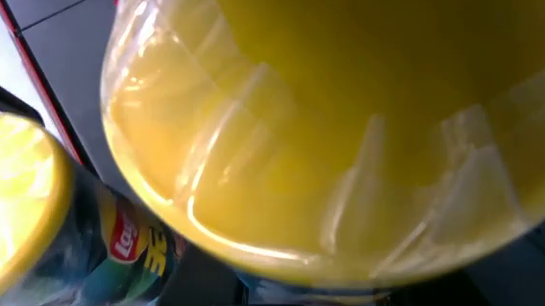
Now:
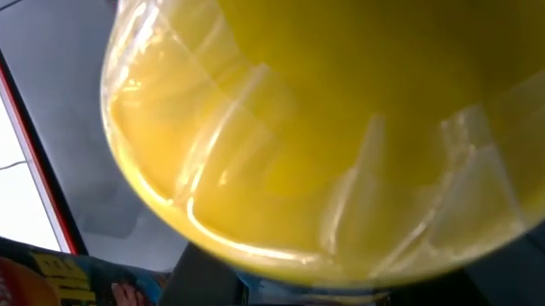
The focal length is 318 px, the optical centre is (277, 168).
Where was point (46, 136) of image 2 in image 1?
[84, 135]
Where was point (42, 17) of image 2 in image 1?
[73, 35]
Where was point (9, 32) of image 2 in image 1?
[44, 48]
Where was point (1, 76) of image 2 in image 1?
[40, 86]
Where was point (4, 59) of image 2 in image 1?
[42, 71]
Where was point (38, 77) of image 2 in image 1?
[74, 86]
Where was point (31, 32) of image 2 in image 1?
[64, 48]
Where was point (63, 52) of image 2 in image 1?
[94, 64]
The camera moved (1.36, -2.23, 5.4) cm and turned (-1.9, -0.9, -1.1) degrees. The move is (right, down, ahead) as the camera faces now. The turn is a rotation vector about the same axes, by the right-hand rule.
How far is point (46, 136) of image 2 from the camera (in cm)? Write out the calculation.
Same point in image 1: (84, 135)
Lens distortion: small
Corrected for the turn = (84, 135) rotated by (1.9, 0.9, 1.1) degrees = (91, 121)
Disparity in x = 91 - 46 = 45 px
Pixels from centre = 91 - 277 = -186 px
Depth = (focal length * move right - pixels from centre * move ahead) / disparity = (318 * 1.36 - (-186) * 5.4) / 45 = (432.48 - (-1004.4)) / 45 = 1436.88 / 45 = 31.9 cm
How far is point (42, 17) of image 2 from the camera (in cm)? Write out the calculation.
Same point in image 1: (73, 35)
Lens distortion: small
Corrected for the turn = (73, 35) rotated by (1.9, 0.9, 1.1) degrees = (80, 20)
Disparity in x = 80 - 42 = 38 px
Pixels from centre = 80 - 277 = -197 px
Depth = (focal length * move right - pixels from centre * move ahead) / disparity = (318 * 1.36 - (-197) * 5.4) / 38 = (432.48 - (-1063.8)) / 38 = 1496.28 / 38 = 39.4 cm
